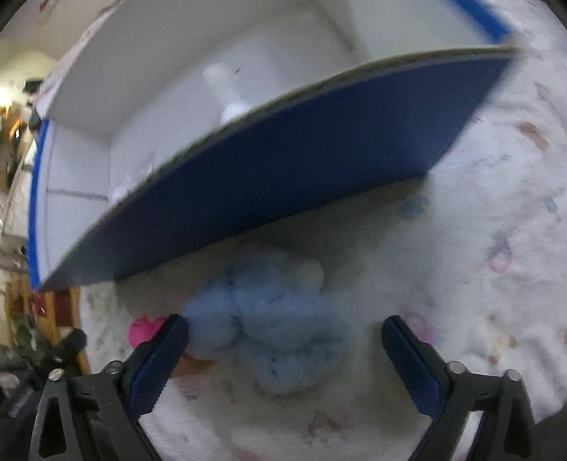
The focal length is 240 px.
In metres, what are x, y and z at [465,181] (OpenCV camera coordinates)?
(0.106, -0.031, 0.108)

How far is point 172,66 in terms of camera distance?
20.6 cm

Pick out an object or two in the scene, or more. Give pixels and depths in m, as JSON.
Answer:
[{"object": "fluffy light-blue soft toy", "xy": [272, 319], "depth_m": 0.101}, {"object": "blue box", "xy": [287, 168], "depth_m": 0.065}]

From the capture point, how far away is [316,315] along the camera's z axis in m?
0.101

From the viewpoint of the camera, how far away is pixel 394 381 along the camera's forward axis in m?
0.100

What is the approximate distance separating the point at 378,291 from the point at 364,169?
68mm

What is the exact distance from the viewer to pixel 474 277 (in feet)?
0.312

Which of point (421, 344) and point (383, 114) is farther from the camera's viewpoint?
point (421, 344)

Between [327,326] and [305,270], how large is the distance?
1.29 inches

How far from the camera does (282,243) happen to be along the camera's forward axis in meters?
0.150

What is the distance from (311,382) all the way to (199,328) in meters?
0.063

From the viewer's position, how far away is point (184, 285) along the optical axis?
0.179 m

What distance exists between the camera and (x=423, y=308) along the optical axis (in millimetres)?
104

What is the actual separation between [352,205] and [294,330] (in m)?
0.079

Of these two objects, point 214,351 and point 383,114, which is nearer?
point 383,114

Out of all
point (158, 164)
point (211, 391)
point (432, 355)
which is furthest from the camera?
point (158, 164)

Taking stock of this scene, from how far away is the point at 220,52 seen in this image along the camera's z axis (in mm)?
192

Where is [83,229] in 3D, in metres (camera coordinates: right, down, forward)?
(-0.236, -0.007, 0.208)
